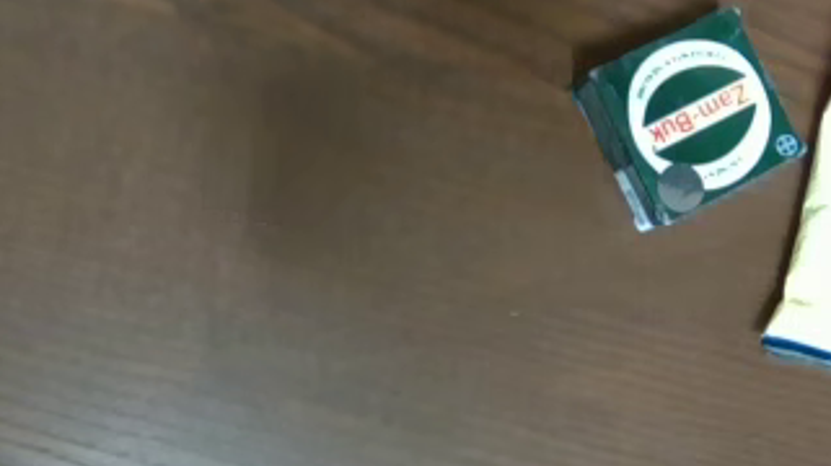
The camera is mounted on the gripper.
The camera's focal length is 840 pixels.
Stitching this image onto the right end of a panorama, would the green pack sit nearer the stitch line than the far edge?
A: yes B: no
B
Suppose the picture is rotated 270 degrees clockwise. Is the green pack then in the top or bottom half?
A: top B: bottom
A
